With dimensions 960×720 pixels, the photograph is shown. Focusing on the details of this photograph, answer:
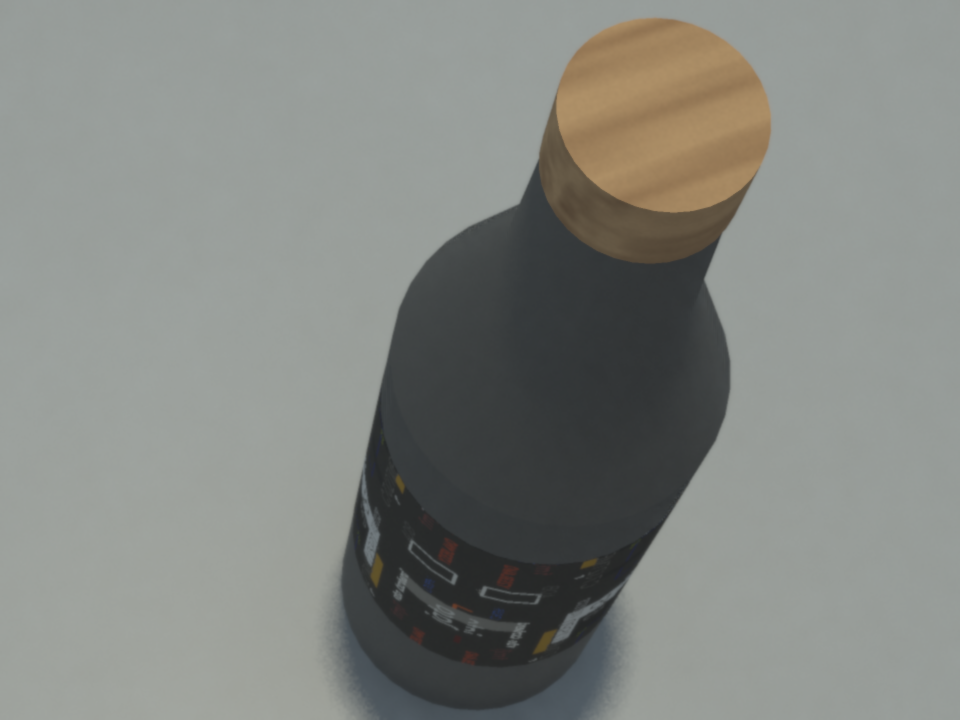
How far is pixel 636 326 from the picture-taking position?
34.8cm

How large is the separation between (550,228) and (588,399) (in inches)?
1.66

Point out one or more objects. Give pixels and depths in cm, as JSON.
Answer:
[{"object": "bottle", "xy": [556, 377], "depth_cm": 36.3}]

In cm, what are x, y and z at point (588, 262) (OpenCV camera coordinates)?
(1.6, -1.4, 33.2)

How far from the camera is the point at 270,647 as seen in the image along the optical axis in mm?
518

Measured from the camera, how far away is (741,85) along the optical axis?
319mm

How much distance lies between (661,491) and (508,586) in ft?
0.15

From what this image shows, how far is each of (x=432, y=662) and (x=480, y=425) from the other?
0.12m

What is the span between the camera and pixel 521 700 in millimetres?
519

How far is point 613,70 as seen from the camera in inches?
12.50

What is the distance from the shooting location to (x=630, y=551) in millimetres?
422

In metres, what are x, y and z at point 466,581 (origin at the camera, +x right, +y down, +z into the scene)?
(-0.003, 0.041, 0.431)

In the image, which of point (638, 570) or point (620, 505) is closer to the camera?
point (620, 505)

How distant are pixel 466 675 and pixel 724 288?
0.13 m

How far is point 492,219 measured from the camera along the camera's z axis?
386mm

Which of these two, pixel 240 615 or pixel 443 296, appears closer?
pixel 443 296

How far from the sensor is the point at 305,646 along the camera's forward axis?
51.9 cm

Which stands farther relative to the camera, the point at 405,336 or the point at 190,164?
the point at 190,164
